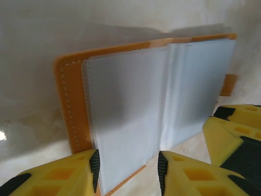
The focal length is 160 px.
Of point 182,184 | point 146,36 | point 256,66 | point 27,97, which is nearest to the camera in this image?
point 182,184

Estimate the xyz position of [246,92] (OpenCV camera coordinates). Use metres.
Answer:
(0.169, -0.010, 0.226)

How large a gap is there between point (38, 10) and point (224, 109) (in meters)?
0.177

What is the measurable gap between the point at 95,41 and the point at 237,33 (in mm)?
148

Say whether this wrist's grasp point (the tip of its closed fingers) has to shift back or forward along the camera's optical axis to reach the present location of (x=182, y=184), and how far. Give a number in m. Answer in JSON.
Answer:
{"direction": "back", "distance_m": 0.036}

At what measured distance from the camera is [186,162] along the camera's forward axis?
7.4 centimetres

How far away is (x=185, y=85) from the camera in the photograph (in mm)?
124

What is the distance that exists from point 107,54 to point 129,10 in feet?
0.103

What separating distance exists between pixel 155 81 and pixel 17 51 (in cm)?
7.9

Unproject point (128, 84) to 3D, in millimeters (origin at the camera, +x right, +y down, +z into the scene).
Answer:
(1, -9, 97)

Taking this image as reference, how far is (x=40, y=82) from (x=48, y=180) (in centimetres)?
4.7

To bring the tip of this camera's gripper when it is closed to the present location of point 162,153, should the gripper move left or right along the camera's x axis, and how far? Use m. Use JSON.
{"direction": "right", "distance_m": 0.018}

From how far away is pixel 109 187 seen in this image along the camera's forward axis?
116 mm

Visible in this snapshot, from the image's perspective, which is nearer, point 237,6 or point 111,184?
point 111,184

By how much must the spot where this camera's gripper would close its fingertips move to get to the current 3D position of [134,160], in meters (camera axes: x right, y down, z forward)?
(0.004, 0.013, 0.031)

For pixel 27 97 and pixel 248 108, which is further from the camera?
pixel 248 108

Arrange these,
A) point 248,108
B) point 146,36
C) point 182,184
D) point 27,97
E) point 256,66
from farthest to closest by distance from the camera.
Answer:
point 256,66
point 248,108
point 146,36
point 27,97
point 182,184

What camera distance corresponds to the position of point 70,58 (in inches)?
2.90

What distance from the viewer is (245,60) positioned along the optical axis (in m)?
0.188

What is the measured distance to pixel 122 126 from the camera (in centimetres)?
10.6

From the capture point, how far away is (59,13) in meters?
0.074

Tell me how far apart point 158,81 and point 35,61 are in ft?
0.243

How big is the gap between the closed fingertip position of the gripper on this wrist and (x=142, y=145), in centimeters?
3.3

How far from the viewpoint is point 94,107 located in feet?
0.291

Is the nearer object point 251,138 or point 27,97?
point 27,97

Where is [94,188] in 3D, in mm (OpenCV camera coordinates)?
(-17, 47, 84)

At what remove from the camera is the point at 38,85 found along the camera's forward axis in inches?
3.20
